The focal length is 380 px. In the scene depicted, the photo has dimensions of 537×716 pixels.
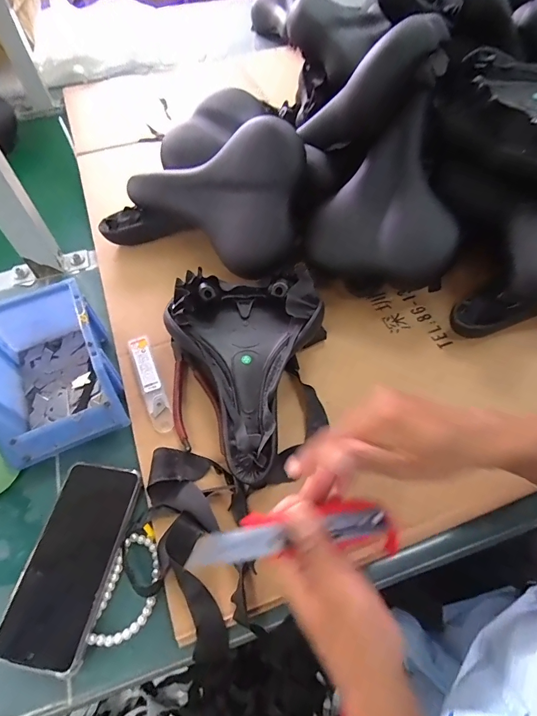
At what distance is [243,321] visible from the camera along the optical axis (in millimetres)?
435

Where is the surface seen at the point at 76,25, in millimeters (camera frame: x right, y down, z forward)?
(-522, -894, 1049)

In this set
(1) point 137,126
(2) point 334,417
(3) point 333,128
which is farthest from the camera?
(1) point 137,126

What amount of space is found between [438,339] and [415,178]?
18.3 cm

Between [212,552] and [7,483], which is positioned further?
[7,483]

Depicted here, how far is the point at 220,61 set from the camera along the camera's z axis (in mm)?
948

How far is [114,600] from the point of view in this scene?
0.31 meters

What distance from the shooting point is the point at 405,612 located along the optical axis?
43.9 centimetres

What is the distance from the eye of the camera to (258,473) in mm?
332

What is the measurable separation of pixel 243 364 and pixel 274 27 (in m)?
1.05

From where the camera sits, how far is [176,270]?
1.706 feet

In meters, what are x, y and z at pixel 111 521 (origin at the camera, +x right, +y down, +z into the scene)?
(-0.154, 0.162, 0.356)

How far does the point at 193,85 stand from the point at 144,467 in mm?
891

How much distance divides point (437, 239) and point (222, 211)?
24.5 centimetres

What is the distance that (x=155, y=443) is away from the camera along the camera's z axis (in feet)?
1.26

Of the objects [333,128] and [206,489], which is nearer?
[206,489]

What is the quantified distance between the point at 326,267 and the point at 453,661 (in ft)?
1.45

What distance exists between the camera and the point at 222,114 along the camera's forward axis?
0.53 metres

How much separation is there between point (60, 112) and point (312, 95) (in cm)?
62.2

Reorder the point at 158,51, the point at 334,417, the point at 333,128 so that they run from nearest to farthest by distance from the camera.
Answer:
1. the point at 334,417
2. the point at 333,128
3. the point at 158,51

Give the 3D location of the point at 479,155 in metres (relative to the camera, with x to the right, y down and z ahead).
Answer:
(0.238, -0.228, 0.446)

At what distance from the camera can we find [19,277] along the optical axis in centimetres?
54.3

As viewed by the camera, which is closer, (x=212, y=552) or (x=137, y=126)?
(x=212, y=552)
